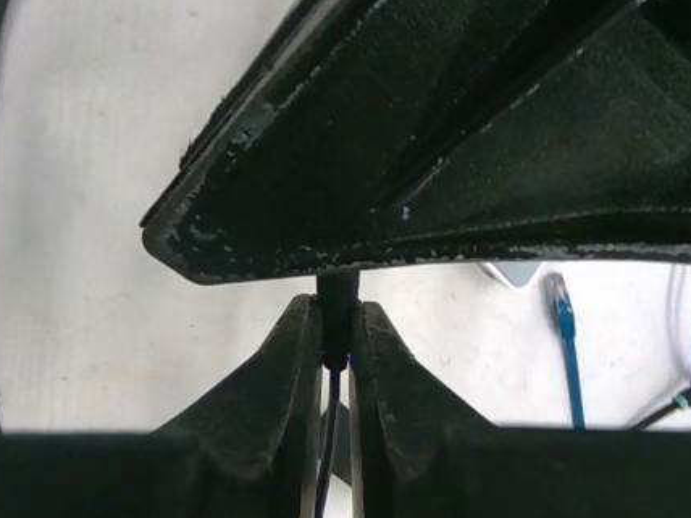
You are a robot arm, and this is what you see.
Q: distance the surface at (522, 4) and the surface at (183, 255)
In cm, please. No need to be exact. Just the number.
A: 6
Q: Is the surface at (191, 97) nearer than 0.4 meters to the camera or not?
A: Yep.
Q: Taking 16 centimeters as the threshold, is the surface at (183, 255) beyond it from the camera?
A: Nope.
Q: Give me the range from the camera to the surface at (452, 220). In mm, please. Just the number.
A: 102
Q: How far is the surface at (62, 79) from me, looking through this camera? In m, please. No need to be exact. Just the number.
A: 0.24
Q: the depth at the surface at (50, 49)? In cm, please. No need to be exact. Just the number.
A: 23
